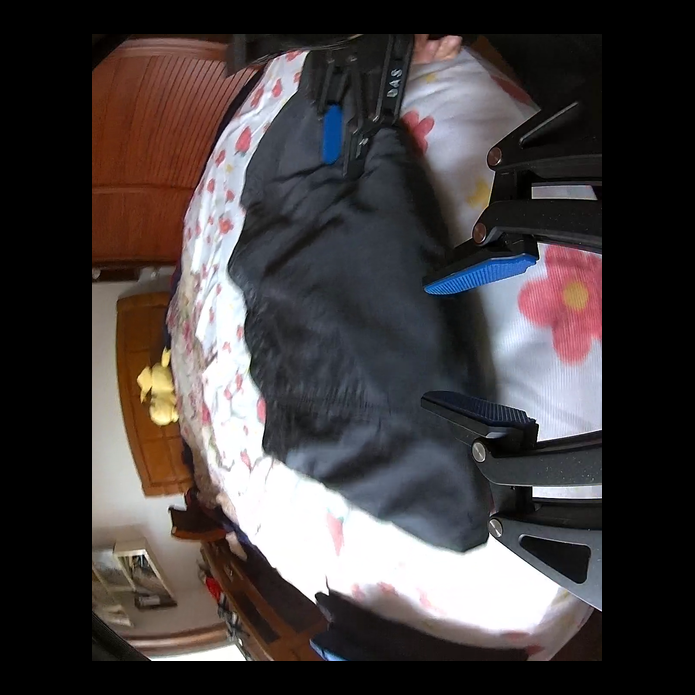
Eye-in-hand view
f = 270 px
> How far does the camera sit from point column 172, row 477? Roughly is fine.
1.4 meters
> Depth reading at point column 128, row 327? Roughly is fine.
1.4 meters
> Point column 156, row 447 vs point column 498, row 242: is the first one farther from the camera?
yes
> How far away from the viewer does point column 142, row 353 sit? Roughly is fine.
1.4 meters
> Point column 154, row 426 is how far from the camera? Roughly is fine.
1.4 meters
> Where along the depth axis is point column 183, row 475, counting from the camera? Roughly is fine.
1.5 meters
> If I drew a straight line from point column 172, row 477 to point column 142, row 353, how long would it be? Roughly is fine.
0.9 meters
